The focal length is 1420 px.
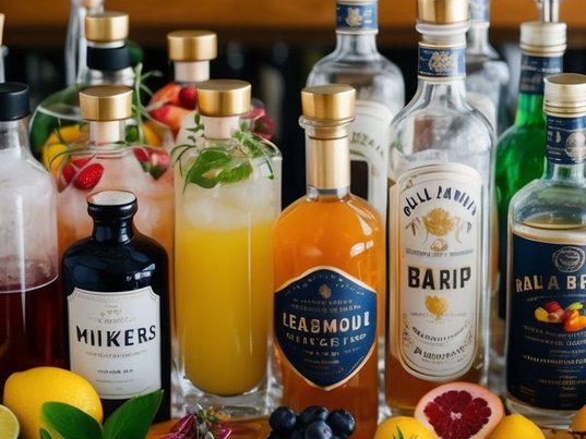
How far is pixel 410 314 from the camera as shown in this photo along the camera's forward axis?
41.7 inches

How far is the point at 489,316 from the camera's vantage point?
1.15 metres

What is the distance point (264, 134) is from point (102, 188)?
0.47 feet

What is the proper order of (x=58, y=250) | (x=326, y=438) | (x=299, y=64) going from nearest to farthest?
(x=326, y=438) < (x=58, y=250) < (x=299, y=64)

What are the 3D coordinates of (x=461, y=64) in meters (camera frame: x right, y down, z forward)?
(0.13, -0.12, 1.06)

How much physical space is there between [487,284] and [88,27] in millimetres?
392

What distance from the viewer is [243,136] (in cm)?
104

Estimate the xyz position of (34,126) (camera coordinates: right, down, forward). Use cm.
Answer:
(-23, -8, 129)

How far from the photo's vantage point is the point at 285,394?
1054 millimetres

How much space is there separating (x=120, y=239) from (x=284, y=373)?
0.52ft

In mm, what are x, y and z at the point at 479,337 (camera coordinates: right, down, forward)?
(143, 90, 1078)

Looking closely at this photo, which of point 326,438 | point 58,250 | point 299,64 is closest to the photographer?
point 326,438

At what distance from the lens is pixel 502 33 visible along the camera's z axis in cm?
247

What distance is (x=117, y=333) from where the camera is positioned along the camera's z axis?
3.31 feet

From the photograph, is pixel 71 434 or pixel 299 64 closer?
pixel 71 434

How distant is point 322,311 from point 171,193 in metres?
0.17

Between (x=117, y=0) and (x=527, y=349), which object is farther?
(x=117, y=0)

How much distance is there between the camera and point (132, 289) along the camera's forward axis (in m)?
1.00

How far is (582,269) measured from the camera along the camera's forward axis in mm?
999

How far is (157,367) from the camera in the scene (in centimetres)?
103

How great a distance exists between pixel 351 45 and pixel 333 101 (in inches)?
8.6

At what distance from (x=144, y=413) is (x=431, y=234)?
243mm
